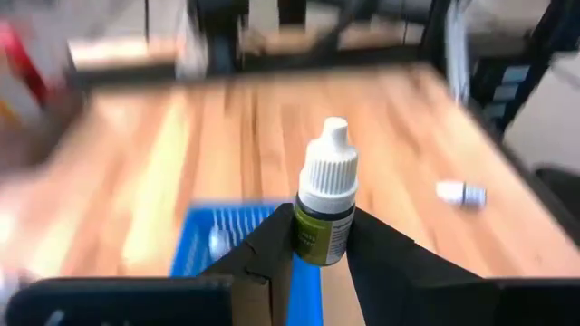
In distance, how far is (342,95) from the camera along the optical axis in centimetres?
46.9

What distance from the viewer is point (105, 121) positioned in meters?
0.440

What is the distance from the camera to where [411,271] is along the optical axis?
0.061 metres

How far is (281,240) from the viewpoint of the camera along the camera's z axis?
0.250ft

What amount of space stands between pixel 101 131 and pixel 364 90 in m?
0.407

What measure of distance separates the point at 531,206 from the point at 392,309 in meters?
0.346

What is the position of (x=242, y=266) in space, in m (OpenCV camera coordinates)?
(-0.011, 0.021, 0.062)

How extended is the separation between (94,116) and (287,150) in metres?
0.310

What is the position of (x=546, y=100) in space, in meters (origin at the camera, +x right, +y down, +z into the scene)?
(1.294, -0.331, 1.482)

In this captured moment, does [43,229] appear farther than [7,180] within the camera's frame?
No

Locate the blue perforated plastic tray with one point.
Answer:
[237,237]

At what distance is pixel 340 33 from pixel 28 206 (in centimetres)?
50.9

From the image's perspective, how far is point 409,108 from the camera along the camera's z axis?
44.2cm

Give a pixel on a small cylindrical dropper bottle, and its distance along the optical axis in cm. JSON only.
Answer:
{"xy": [325, 201], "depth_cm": 8.1}

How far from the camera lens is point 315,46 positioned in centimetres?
51.0

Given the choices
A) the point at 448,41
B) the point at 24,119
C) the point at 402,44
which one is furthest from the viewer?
the point at 402,44

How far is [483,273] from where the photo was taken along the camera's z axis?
270 mm

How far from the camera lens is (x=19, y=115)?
36.1 cm
